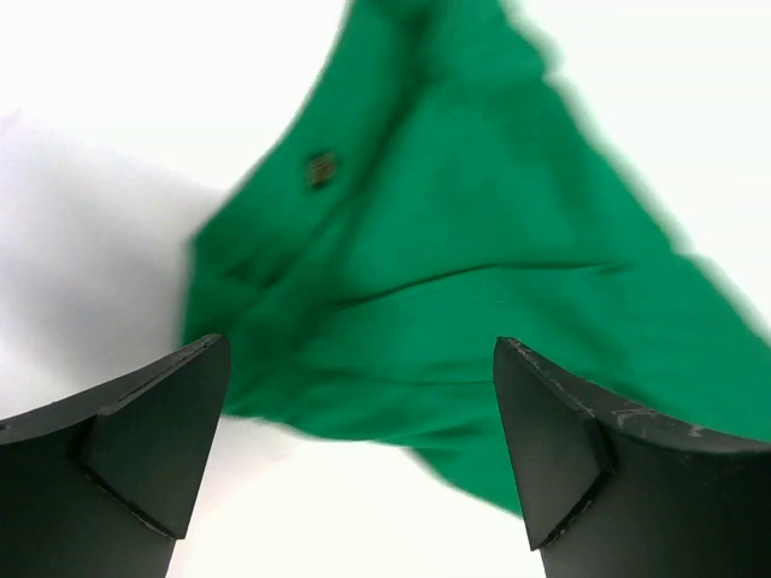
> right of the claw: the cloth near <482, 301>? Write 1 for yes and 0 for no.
1
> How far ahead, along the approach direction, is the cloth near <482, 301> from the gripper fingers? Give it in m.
0.081
